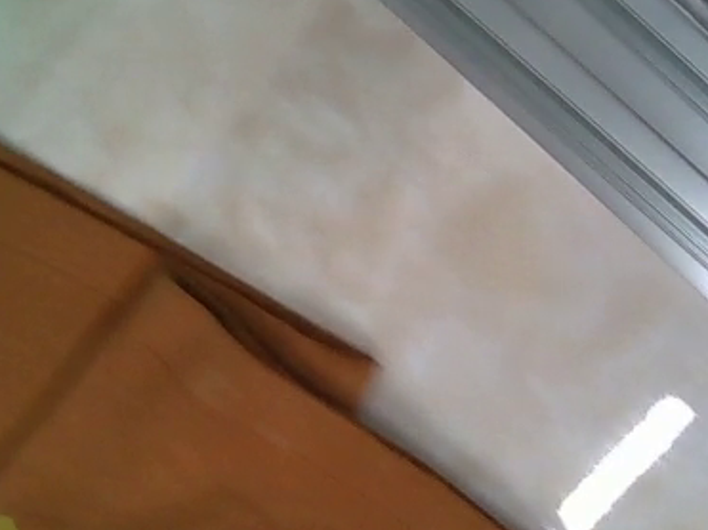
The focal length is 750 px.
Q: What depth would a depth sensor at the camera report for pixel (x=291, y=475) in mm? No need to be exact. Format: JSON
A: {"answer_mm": 209}
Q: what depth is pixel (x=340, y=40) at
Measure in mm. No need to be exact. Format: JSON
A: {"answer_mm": 192}
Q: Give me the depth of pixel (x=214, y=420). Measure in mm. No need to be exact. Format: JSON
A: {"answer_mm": 207}
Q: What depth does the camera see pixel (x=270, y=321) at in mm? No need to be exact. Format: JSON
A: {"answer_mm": 202}
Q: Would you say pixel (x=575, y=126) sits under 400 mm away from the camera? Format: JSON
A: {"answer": true}
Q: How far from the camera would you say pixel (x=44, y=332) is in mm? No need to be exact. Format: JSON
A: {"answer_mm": 206}
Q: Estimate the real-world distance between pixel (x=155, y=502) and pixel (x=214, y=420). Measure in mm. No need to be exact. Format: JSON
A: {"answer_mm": 30}
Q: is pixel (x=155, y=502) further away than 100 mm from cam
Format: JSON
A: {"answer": true}
